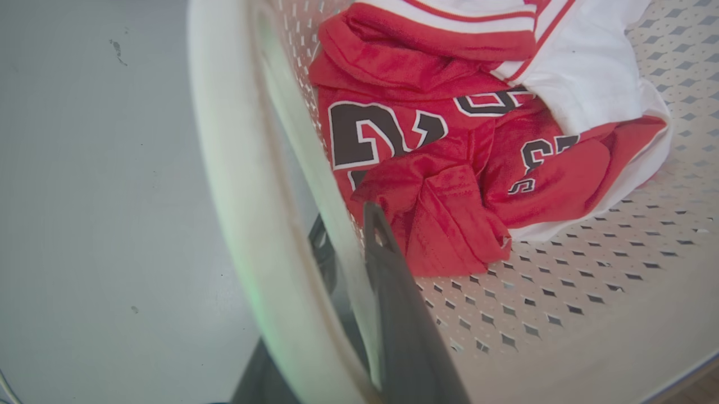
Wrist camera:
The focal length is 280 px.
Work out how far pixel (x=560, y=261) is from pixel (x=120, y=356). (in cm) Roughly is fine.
It comes to 66cm.

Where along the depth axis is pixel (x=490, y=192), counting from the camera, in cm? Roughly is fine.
About 22cm from the camera.

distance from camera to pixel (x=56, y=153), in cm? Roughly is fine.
Maybe 40cm.

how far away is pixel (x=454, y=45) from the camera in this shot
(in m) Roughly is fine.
Approximately 0.17m.

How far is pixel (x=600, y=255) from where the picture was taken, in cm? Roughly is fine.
It's about 20cm away.

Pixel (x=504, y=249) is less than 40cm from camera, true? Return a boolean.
true

